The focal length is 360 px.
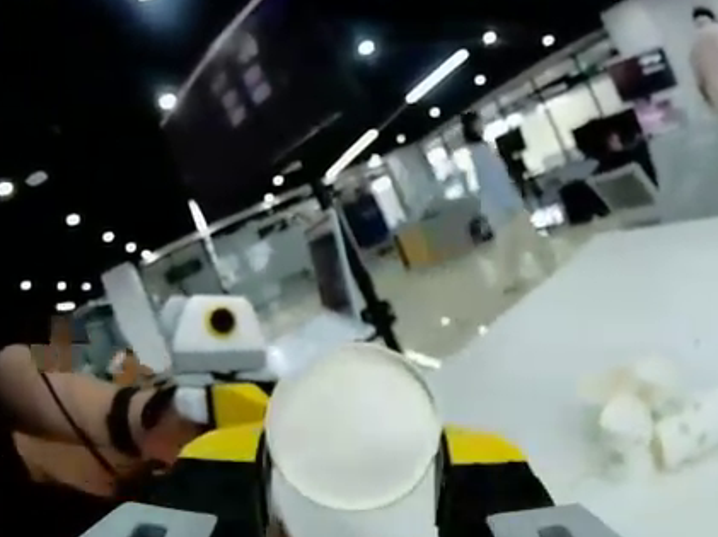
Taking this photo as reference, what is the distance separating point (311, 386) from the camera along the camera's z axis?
10.4cm

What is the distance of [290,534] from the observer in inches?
16.01

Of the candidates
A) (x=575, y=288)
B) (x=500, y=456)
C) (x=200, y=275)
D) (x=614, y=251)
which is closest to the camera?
(x=500, y=456)

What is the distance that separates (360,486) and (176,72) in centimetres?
333.0

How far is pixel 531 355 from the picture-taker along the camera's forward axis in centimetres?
61.3

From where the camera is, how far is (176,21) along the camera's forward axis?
1925 millimetres

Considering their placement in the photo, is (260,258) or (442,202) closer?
(442,202)

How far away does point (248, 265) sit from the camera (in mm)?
5790

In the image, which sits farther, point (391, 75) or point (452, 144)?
point (452, 144)

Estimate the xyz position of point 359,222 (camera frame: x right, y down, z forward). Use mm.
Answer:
(3, -729, 5717)

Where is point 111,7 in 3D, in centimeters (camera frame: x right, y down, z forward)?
(-160.6, -172.6, 148.2)

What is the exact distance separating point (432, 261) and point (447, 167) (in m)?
1.444

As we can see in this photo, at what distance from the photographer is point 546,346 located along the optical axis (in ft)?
1.996

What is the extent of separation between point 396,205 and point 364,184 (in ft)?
1.961

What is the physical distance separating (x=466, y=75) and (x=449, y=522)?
5881 mm

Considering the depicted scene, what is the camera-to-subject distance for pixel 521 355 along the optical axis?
2.060 ft

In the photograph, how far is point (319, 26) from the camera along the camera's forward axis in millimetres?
531
